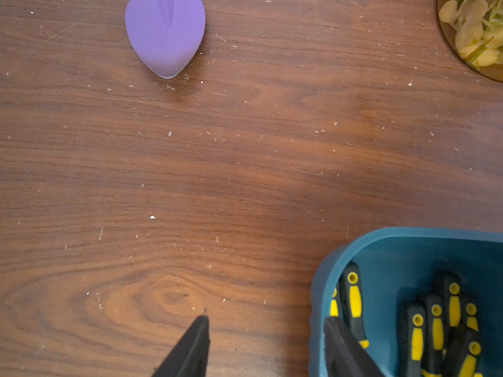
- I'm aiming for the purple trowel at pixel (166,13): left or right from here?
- left
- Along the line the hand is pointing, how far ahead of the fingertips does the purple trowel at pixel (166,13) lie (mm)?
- approximately 201 mm
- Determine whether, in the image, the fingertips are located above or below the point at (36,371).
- above
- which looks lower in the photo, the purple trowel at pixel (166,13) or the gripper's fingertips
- the gripper's fingertips
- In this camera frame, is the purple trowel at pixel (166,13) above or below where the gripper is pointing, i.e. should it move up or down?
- up
